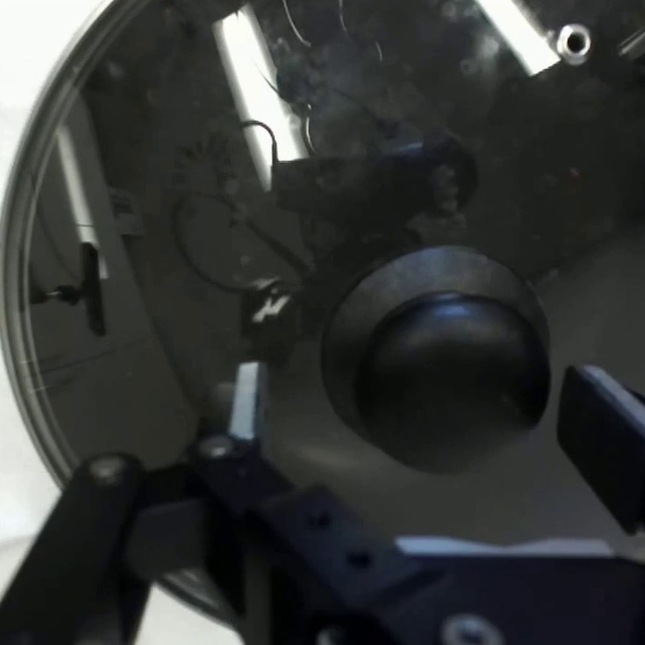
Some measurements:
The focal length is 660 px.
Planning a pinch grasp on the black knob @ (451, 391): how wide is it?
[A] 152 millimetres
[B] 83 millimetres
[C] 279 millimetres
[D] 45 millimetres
[D]
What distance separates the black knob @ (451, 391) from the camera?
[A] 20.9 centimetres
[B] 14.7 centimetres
[B]
